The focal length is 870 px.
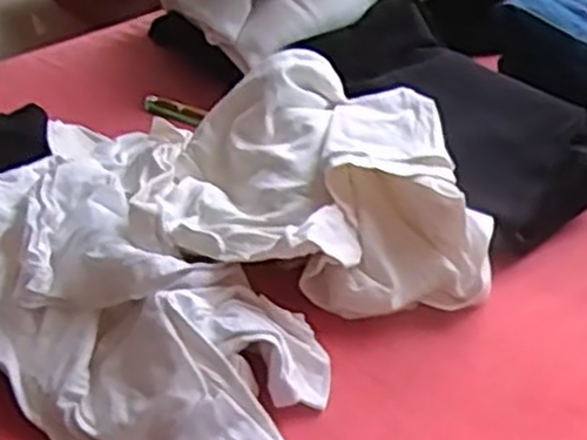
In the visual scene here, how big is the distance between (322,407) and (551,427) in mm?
167

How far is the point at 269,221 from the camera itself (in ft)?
2.302

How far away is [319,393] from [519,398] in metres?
0.149

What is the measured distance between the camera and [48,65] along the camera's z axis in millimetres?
1071

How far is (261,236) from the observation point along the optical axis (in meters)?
0.695

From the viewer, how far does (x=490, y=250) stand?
72.6 cm

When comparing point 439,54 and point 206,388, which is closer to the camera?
point 206,388

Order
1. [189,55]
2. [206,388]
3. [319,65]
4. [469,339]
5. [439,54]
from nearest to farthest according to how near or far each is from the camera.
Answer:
[206,388] → [469,339] → [319,65] → [439,54] → [189,55]

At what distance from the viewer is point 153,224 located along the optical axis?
2.292 ft

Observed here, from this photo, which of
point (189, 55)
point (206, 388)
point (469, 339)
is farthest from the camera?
point (189, 55)

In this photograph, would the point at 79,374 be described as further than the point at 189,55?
No

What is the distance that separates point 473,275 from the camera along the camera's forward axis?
2.343ft

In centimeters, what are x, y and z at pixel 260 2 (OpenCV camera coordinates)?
(-3.7, -24.4, 97.0)

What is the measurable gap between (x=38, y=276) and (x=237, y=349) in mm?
165

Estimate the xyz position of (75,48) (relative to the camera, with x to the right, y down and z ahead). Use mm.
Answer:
(-279, -220, 1118)

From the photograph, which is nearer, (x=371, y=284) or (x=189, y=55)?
(x=371, y=284)

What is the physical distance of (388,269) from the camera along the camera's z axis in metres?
0.710

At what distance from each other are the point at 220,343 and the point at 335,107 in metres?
0.271

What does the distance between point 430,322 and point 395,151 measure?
145 mm

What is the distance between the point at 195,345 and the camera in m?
0.647

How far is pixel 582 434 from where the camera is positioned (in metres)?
0.614

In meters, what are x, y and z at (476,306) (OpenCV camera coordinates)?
(0.152, 0.072, 0.719)

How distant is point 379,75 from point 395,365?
35.1 cm
